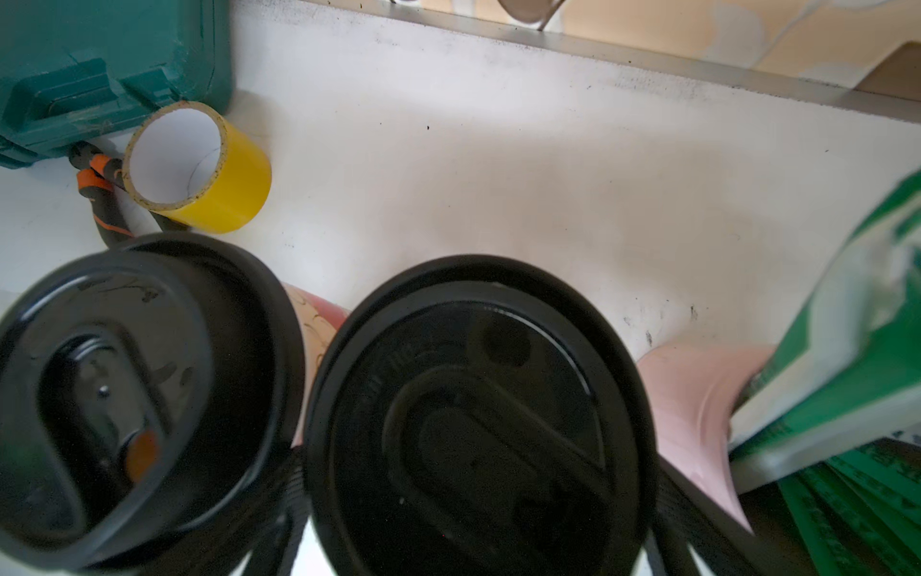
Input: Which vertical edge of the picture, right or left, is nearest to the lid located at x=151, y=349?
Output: left
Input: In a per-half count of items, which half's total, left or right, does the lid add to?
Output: left
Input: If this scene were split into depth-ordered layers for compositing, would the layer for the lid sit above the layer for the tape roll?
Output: yes
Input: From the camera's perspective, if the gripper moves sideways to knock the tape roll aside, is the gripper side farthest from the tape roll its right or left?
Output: right
